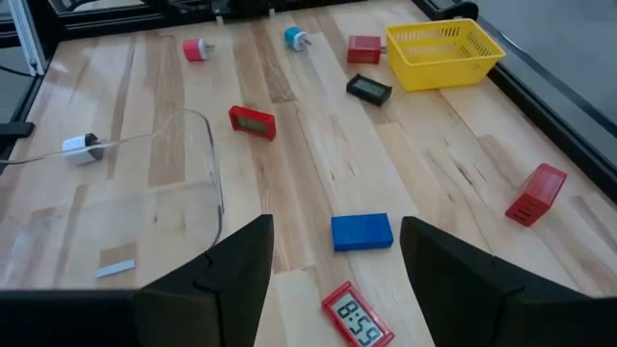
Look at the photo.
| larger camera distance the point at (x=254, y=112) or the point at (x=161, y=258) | The point at (x=254, y=112) |
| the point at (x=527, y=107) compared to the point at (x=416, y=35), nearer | The point at (x=527, y=107) |
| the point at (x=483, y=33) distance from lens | 49.5 centimeters |
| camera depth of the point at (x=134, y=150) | 42.6 centimeters |
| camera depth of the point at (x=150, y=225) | 35.7 centimeters |
